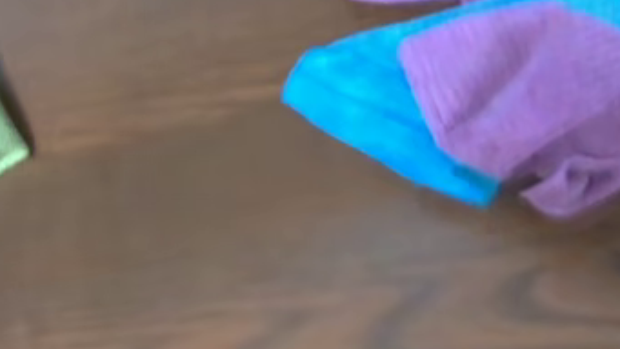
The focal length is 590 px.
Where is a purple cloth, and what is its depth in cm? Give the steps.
Position in the image: (557, 97)
Edges: (522, 176), (572, 11)
Span in the image = √((572 - 522)² + (176 - 11)²) = 172 px
True span ≈ 10.5 cm
Distance = focal length · true span / span in the image = 590 · 10.5 / 172 = 36.0 cm
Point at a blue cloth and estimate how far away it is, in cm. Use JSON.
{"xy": [346, 88], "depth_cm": 46.6}
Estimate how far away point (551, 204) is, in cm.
37.1
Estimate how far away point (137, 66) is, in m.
0.528
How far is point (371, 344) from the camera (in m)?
0.386
